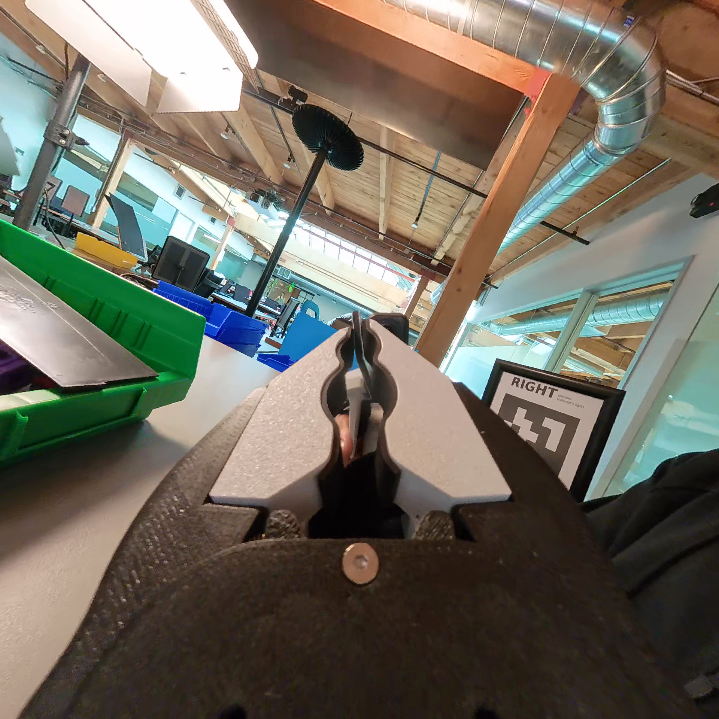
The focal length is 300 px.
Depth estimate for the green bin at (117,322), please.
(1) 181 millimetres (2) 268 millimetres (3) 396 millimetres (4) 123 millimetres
2
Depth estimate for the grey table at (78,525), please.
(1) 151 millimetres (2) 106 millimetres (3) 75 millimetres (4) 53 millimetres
1
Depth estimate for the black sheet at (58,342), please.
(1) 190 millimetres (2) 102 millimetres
1
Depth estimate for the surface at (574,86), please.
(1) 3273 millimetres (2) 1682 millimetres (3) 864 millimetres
2
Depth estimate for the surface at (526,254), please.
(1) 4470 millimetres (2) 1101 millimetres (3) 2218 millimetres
1
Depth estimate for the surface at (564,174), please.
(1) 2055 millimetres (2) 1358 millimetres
1
